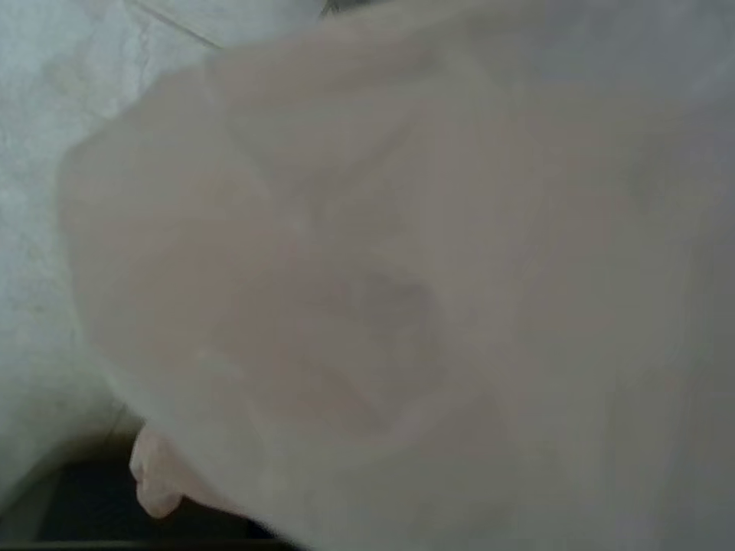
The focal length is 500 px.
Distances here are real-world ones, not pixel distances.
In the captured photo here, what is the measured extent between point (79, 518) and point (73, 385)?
0.122 m

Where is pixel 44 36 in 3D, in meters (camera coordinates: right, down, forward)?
(-0.198, -0.146, 0.305)

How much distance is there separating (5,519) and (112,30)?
20.24 inches

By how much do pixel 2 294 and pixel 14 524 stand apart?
0.251 metres

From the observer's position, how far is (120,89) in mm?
329

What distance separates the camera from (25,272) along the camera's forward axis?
1.318 ft

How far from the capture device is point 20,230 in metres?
0.379

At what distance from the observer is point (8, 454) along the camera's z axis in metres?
0.538

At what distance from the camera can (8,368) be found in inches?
18.21

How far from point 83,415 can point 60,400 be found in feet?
0.092

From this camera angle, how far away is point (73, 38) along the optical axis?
30.7cm

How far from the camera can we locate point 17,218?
1.223ft

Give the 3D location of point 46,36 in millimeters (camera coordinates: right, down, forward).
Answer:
(-196, -146, 305)

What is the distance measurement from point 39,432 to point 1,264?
222mm

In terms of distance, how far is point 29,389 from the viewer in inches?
18.92

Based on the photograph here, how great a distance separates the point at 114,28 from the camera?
307 millimetres

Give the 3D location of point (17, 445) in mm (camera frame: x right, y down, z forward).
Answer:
(-377, 183, 530)
